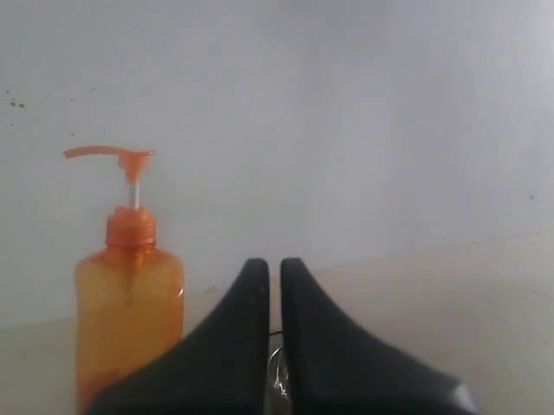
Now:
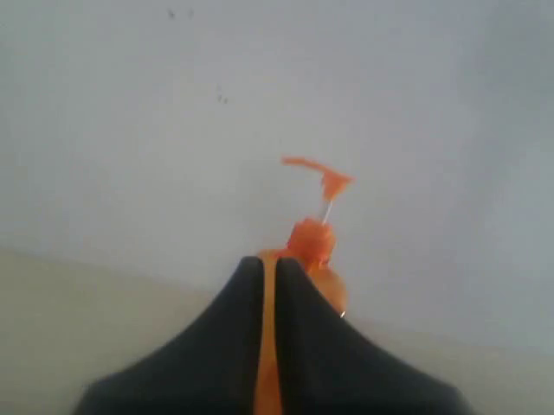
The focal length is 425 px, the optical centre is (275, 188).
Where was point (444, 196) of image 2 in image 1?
[277, 146]
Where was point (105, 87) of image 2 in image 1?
out of view
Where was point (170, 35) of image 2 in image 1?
out of view
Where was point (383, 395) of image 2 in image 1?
on the gripper
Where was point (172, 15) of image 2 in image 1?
out of view
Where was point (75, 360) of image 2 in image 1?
out of view
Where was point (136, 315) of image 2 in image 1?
out of view
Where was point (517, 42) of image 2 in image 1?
out of view
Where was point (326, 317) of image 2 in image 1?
on the gripper
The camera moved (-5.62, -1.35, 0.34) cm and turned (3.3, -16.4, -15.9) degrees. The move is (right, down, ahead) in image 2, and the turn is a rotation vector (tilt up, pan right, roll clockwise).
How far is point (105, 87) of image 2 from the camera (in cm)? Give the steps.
Match in image 1: out of view, so can't triangulate
Depth by eye ≈ 59.2 cm
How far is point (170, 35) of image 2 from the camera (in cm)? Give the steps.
Match in image 1: out of view, so can't triangulate
Depth by eye ≈ 58.8 cm
